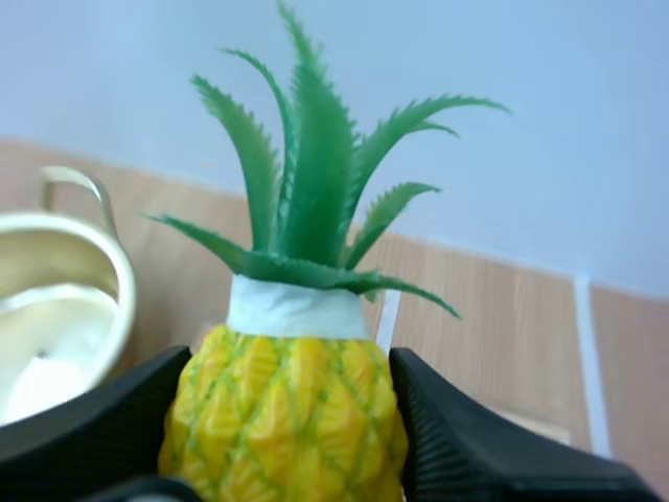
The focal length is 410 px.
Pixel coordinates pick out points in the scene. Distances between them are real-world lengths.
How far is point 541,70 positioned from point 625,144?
7.8 centimetres

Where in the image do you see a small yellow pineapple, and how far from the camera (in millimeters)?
[287,408], 82 millimeters

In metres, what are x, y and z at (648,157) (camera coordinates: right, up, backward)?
(0.200, 0.063, -0.258)

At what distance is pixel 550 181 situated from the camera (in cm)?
29.4

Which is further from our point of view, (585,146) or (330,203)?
(585,146)

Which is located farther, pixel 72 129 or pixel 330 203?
pixel 72 129

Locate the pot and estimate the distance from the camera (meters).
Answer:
(51, 303), 0.317 meters

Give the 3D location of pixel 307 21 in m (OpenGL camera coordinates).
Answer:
(-0.018, 0.145, -0.250)

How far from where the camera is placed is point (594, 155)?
26.7cm

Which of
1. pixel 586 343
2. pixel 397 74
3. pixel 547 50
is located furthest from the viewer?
pixel 586 343

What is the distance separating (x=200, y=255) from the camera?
1.189 feet

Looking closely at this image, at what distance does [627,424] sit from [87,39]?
501mm

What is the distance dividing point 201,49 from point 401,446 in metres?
0.293

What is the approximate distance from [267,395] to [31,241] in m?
0.282

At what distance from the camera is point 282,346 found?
0.306 ft

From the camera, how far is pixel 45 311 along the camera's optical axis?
31.4 centimetres

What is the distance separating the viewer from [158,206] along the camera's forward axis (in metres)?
0.394

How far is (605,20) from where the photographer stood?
20.5cm

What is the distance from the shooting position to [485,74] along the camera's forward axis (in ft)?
0.805
